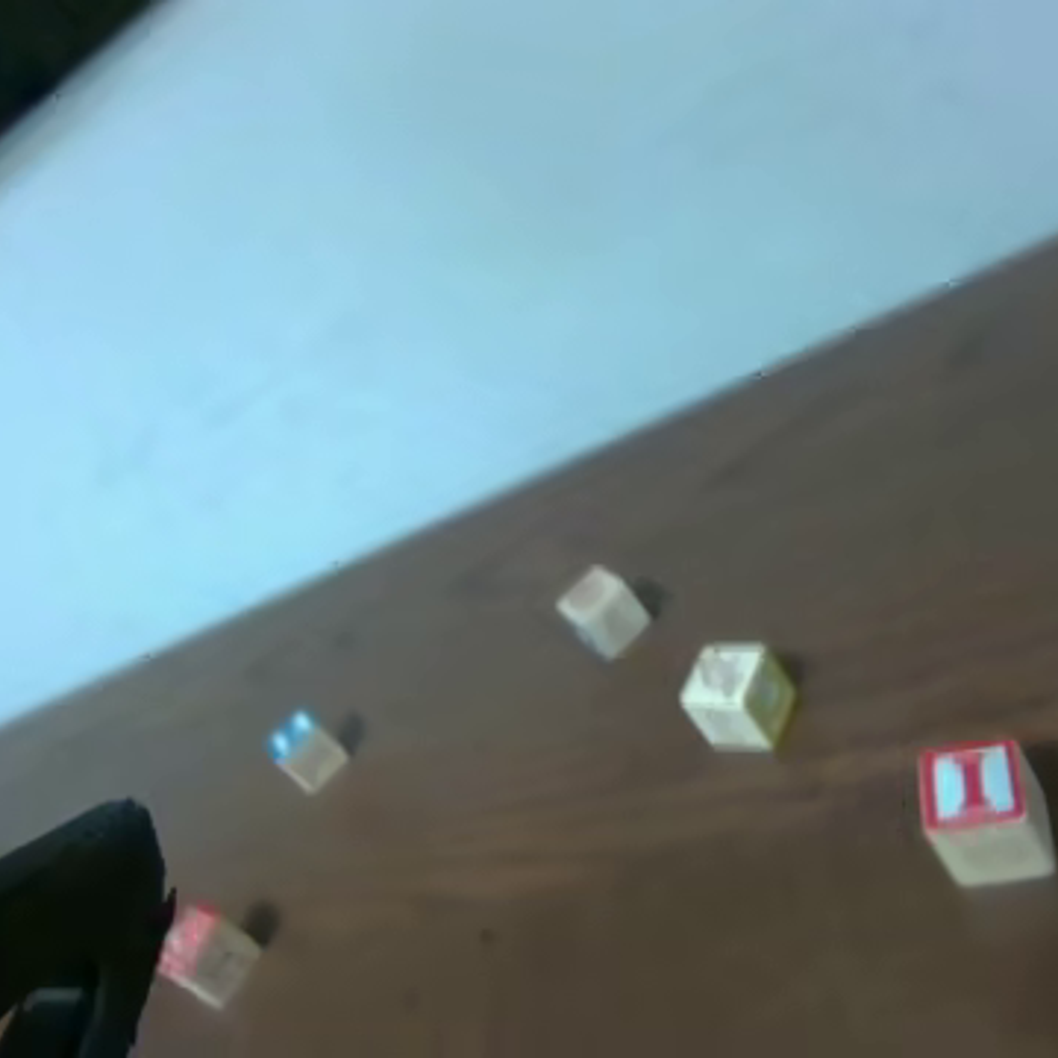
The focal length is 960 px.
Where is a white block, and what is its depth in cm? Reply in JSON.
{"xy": [983, 797], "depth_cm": 27.6}
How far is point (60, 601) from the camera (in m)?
0.87
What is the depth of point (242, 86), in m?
0.58
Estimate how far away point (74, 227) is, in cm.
65.6
